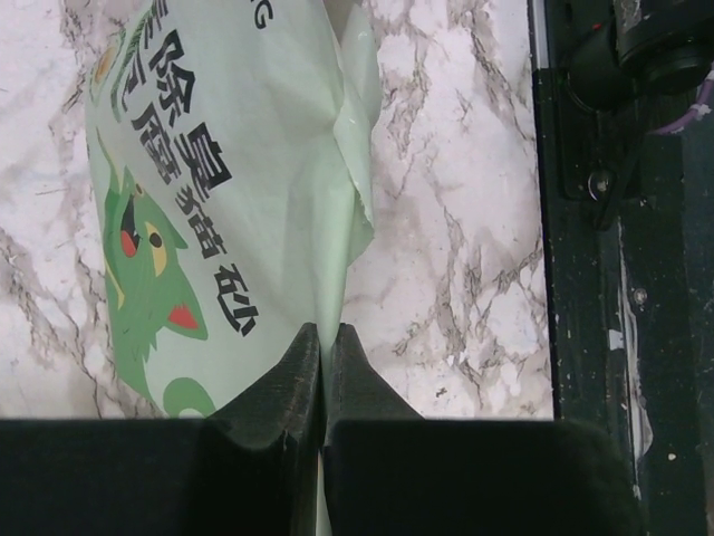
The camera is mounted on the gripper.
The z-distance from the camera to pixel 705,340 is 409 millimeters.
Pixel 60,130 appears at a camera distance of 344 millimeters.
Looking at pixel 257,248 and pixel 518,391, the one further back is pixel 518,391.
Relative to the camera, pixel 671,456 sits at a depth of 397 millimeters.
The distance separating pixel 307,77 and pixel 518,391 is roughly 331 millimeters.
In the real scene, pixel 671,456 and pixel 245,85 are separated by 444 millimeters, point to point.
